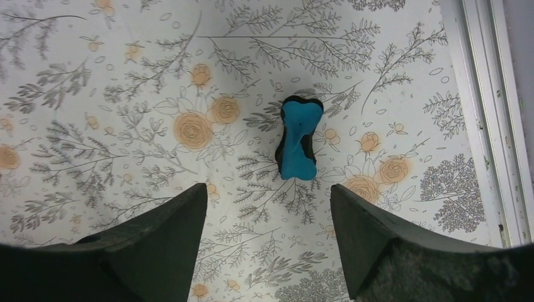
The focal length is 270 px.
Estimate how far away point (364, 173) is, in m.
0.274
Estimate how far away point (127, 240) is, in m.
0.072
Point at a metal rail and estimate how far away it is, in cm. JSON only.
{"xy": [491, 126], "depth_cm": 25.0}
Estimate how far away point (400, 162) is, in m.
0.266
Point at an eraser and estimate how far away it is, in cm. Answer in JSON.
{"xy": [298, 138], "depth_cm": 24.1}
